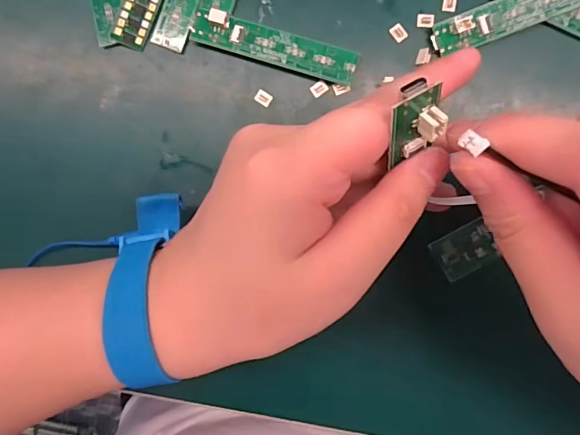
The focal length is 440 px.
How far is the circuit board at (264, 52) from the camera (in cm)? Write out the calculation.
Opposite edges: (194, 23), (355, 71)
Actual size ≈ 8.3 cm
Apparent size = √((355 - 194)² + (71 - 23)²) = 168 px
Distance from the camera = focal length · actual size / apparent size = 440 · 8.3 / 168 = 21.7 cm
